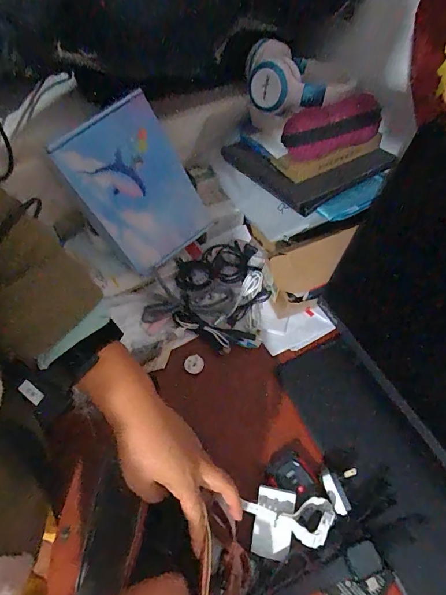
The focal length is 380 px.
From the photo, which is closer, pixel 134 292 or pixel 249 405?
pixel 249 405

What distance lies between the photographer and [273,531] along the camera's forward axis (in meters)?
0.49

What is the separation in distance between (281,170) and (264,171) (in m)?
0.04

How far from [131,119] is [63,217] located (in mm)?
225

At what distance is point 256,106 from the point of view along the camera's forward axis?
2.150 feet

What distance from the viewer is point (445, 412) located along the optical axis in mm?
521

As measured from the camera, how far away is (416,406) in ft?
1.81

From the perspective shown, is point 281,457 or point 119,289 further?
point 119,289

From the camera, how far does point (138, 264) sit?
66.8cm

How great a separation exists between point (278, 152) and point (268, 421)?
1.480 ft

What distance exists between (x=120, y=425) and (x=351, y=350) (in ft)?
1.33

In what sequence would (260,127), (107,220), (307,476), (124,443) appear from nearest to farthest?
(124,443) → (307,476) → (107,220) → (260,127)

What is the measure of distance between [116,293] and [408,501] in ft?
1.85

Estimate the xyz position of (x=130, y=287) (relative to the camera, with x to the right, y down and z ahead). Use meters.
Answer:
(-0.172, -0.019, 0.699)

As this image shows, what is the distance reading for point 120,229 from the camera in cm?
62.3

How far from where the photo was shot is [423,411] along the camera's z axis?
54.6 centimetres

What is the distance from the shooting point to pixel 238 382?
2.109ft

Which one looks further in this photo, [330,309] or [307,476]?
[330,309]

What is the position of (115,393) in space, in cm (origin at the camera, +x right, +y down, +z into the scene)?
(-10.3, 9.2, 36.2)

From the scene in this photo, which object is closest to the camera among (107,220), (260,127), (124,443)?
(124,443)

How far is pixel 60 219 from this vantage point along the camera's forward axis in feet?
2.29

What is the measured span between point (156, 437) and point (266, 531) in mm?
242

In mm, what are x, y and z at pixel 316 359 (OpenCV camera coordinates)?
(159, 106, 645)
